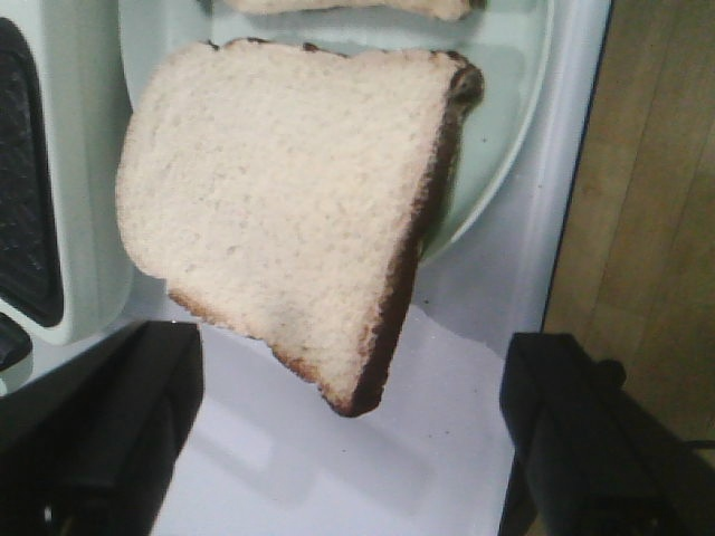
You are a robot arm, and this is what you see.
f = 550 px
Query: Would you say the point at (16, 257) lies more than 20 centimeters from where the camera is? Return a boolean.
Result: True
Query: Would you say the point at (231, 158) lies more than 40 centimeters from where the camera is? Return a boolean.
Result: False
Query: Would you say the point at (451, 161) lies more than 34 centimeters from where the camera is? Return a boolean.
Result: False
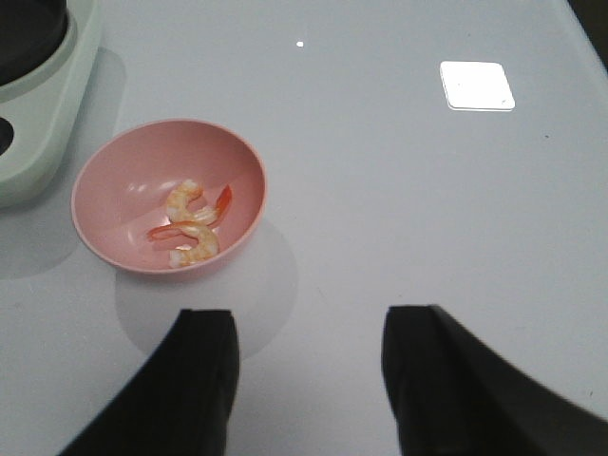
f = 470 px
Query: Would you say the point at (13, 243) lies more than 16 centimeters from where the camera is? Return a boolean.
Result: True
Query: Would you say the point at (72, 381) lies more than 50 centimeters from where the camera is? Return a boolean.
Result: False
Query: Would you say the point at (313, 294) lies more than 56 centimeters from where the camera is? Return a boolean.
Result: False
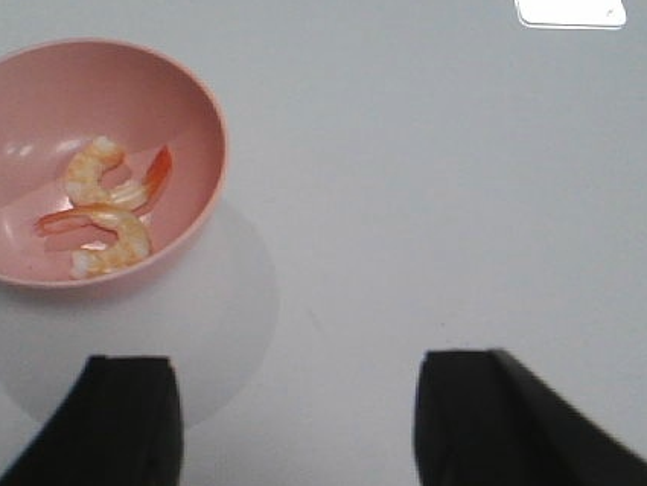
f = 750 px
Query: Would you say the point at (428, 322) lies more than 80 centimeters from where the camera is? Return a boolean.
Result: False
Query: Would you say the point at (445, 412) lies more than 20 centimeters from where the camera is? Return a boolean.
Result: False
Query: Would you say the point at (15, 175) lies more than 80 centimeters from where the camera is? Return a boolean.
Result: False
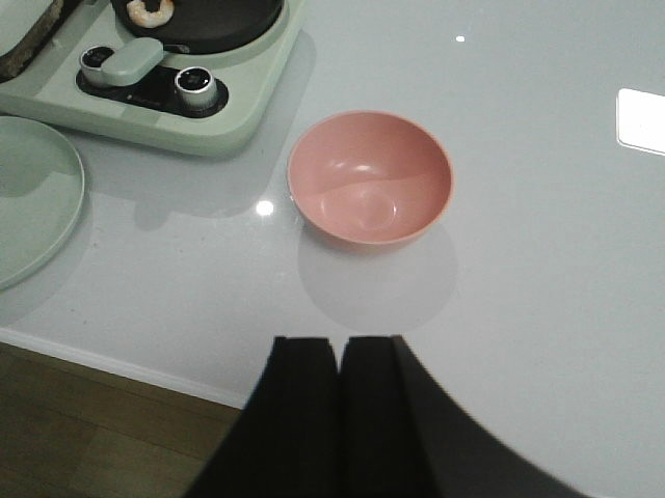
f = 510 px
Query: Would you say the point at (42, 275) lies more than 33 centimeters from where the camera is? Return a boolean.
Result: True
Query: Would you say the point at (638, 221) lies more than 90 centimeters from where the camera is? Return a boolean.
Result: False
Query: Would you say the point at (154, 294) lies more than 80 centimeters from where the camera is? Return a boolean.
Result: False
